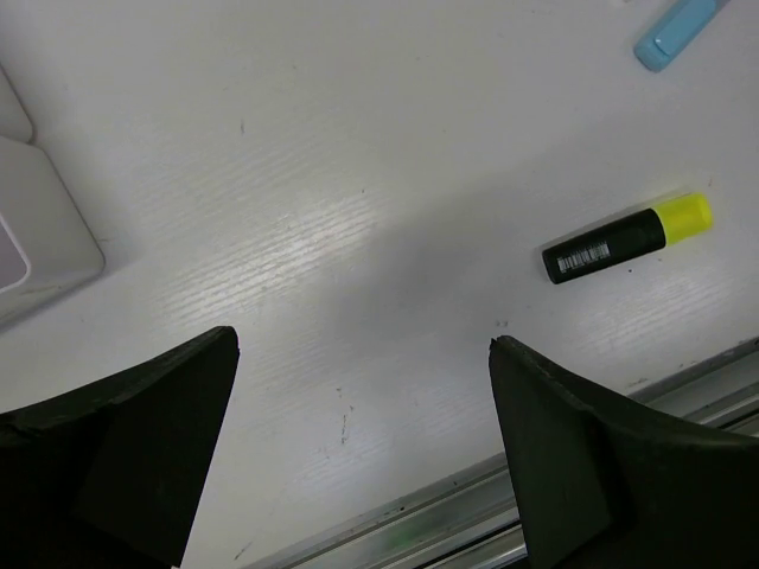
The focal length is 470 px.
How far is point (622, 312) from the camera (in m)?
0.311
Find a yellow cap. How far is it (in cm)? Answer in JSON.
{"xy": [683, 216], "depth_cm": 29.0}
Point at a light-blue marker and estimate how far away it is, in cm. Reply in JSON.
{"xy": [683, 32], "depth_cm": 27.8}
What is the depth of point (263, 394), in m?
0.315
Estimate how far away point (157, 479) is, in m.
0.099
